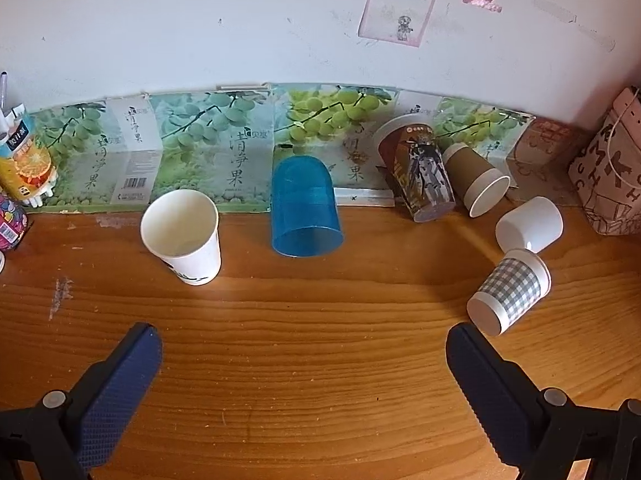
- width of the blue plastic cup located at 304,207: 7 centimetres
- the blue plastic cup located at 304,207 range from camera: 34 centimetres
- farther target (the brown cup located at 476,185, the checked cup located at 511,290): the brown cup
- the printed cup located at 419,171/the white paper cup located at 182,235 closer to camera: the white paper cup
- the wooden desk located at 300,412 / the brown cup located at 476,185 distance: 32 centimetres
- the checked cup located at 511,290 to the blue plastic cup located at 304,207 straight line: 23 centimetres
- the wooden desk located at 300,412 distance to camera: 28 centimetres
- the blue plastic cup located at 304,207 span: 11 centimetres
